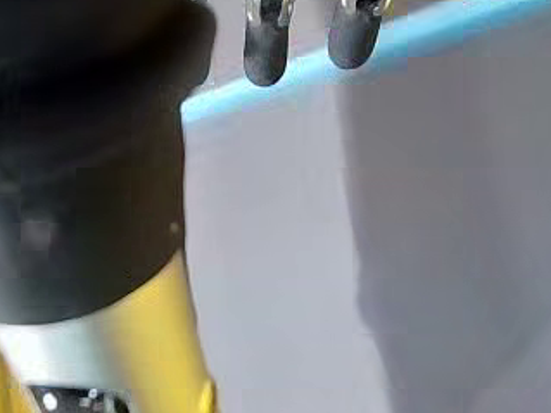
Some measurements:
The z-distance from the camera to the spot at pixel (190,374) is 9 cm.
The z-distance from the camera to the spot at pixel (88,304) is 8 cm.
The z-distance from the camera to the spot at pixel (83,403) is 8 cm.
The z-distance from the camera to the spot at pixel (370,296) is 77 cm.
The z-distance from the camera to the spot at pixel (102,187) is 7 cm.
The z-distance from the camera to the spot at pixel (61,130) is 6 cm.
